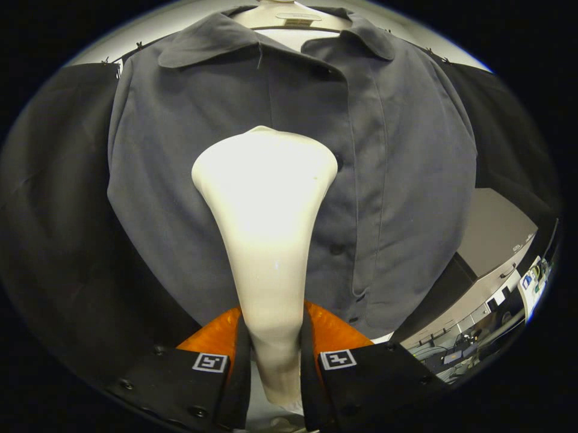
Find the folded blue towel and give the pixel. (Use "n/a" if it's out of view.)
n/a
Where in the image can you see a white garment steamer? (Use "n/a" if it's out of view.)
column 264, row 216
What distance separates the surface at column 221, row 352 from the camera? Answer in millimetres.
69 mm
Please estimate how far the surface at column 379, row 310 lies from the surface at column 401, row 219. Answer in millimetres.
198 mm
